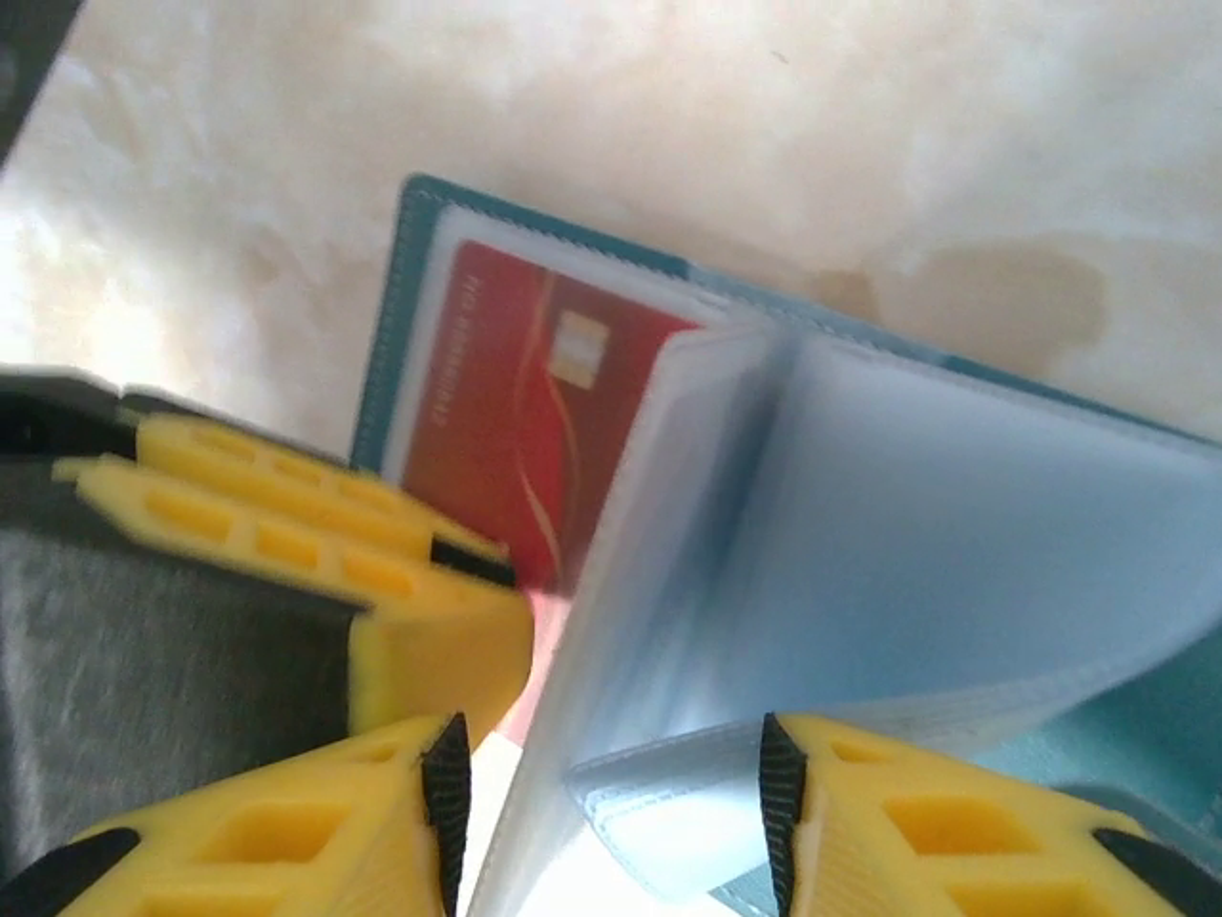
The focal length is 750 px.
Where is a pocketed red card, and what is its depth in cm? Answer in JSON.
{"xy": [541, 363], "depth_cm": 12.5}
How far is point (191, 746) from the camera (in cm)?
8.0
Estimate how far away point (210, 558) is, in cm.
8.0
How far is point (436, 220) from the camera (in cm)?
14.0
